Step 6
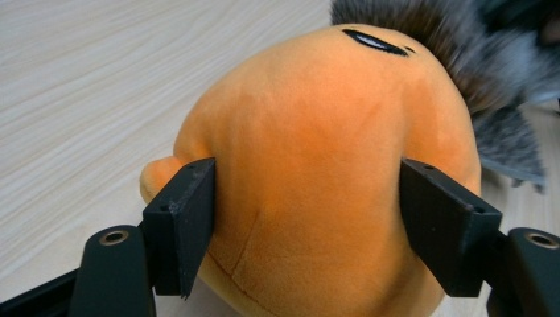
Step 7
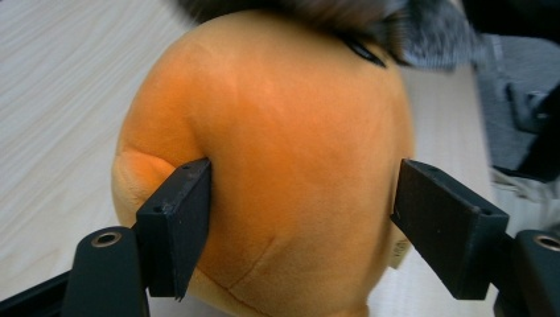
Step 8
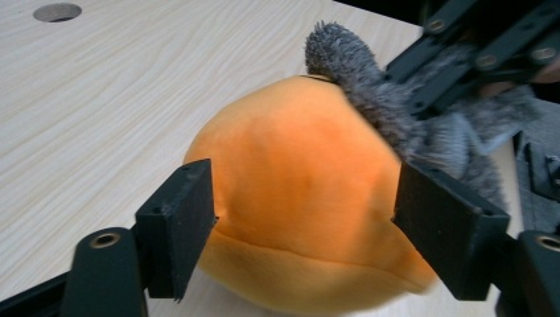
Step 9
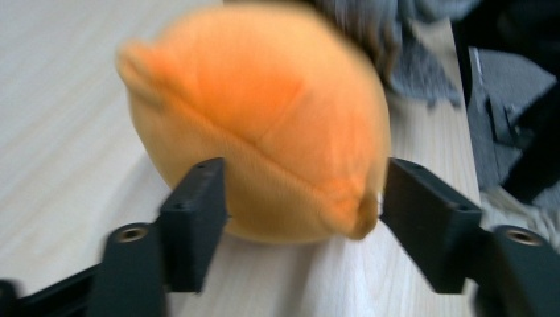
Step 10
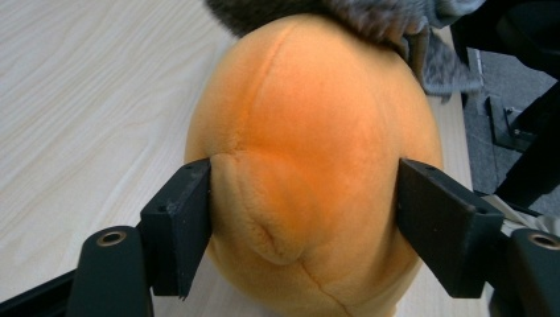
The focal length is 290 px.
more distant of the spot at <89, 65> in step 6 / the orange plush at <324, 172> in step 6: The spot at <89, 65> in step 6.
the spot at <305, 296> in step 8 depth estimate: 11.6 cm.
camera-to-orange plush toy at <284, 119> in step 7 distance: 8.2 cm.
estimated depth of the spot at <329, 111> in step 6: 8.3 cm.
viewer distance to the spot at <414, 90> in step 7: 23.7 cm.
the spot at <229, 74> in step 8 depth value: 29.5 cm.
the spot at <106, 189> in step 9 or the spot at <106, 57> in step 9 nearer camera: The spot at <106, 189> in step 9.
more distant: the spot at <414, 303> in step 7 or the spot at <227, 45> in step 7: The spot at <414, 303> in step 7.
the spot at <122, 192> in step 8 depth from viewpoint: 20.1 cm.
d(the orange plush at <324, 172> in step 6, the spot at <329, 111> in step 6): 1.8 cm.
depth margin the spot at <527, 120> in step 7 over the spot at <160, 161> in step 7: 101.9 cm.
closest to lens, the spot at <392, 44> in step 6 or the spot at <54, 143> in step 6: The spot at <392, 44> in step 6.
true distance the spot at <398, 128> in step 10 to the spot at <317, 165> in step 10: 3.4 cm.
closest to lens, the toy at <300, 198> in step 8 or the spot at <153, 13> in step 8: The toy at <300, 198> in step 8.
